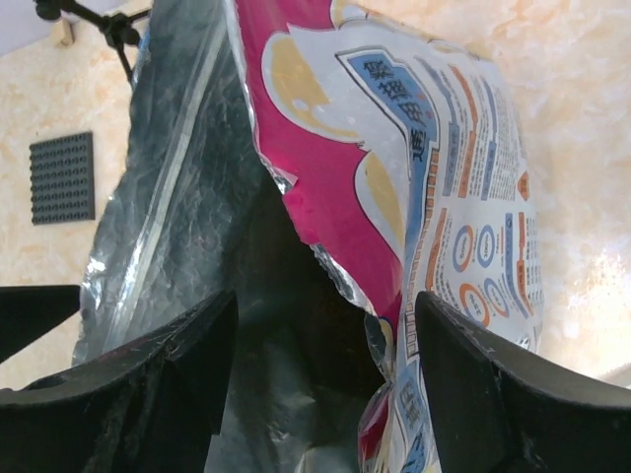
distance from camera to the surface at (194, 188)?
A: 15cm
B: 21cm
A
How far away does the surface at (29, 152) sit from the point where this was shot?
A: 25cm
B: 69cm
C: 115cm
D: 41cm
B
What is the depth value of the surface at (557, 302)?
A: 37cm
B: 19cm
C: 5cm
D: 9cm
A
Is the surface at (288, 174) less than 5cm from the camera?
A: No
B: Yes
A
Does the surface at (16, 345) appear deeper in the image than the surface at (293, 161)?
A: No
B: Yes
B
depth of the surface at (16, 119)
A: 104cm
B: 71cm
B
